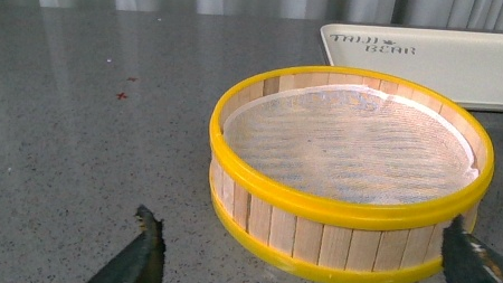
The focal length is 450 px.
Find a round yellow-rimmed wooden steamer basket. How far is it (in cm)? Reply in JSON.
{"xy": [324, 241], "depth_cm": 28.0}
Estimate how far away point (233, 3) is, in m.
0.794
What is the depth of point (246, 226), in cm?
31.2
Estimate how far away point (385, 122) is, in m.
0.427
